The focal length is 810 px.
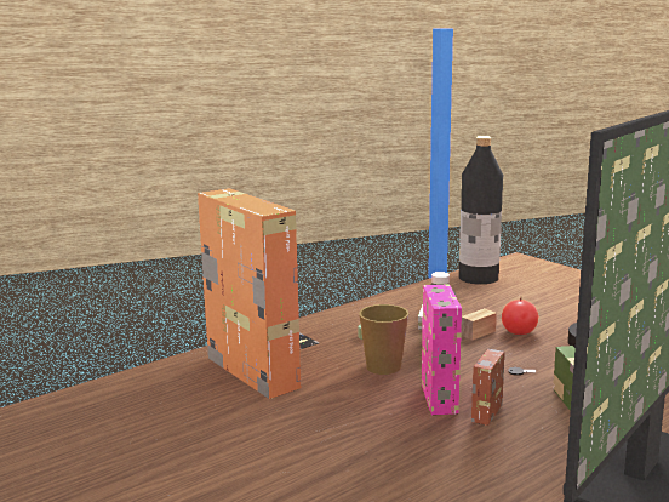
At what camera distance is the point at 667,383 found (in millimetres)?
944

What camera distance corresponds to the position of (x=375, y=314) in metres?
1.34

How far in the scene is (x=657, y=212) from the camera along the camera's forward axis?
2.627ft

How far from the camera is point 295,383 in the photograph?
125.9 centimetres

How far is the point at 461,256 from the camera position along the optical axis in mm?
1741

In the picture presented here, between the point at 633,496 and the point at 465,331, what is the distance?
538 millimetres

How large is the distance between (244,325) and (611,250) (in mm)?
679

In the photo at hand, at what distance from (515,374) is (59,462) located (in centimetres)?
68.0

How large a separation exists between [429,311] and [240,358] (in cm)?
32.2

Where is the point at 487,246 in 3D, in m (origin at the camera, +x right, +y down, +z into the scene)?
(0.326, -0.009, 1.701)

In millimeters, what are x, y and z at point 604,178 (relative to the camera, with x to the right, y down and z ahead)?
(228, -61, 669)

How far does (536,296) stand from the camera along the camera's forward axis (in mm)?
1645

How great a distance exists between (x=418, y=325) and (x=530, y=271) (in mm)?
442

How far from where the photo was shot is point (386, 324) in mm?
1270

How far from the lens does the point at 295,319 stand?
4.039ft

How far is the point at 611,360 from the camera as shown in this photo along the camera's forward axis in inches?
30.12

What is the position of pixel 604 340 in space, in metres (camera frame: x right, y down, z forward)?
(0.252, 0.084, 0.738)
